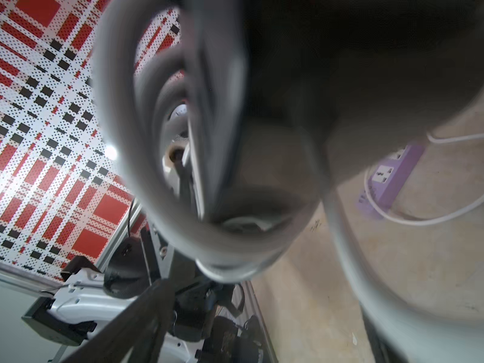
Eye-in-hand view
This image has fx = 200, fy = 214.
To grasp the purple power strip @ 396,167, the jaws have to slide right.
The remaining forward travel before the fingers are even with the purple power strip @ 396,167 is 29 cm.
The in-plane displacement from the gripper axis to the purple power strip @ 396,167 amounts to 24 cm right and 6 cm down.
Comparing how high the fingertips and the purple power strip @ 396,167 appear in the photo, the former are lower.
